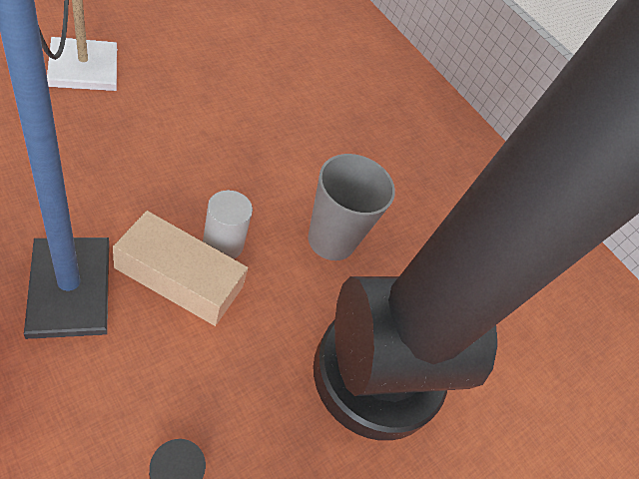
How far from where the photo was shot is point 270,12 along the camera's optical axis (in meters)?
0.97

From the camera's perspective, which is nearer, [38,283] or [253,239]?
[38,283]

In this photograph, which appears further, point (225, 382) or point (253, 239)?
point (253, 239)

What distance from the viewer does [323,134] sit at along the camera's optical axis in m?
0.84

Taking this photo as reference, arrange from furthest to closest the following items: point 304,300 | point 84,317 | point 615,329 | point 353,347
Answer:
1. point 615,329
2. point 304,300
3. point 84,317
4. point 353,347

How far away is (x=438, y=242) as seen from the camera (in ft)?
1.38

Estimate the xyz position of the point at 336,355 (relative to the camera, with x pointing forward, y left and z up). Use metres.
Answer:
(0.585, -0.017, -0.116)

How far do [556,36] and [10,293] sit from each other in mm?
2401

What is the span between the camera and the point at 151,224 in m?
0.63

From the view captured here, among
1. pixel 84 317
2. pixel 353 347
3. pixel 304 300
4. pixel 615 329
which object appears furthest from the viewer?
pixel 615 329

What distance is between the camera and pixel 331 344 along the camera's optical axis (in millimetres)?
611

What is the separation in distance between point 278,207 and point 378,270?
15.0 cm

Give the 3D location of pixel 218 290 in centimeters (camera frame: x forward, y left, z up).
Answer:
(60.4, 10.5, -5.3)

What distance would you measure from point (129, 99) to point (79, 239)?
244 millimetres

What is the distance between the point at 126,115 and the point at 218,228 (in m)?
0.25

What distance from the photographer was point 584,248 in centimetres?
34.8

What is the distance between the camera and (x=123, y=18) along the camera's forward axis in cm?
87.6

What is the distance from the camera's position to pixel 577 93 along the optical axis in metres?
0.29

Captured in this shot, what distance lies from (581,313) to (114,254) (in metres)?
0.58

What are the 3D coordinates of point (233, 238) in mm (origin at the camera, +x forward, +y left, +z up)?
(642, 95, 2)

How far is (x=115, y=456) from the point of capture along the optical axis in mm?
533

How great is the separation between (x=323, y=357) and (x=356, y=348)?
0.08 meters

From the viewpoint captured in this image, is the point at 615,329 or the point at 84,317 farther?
the point at 615,329
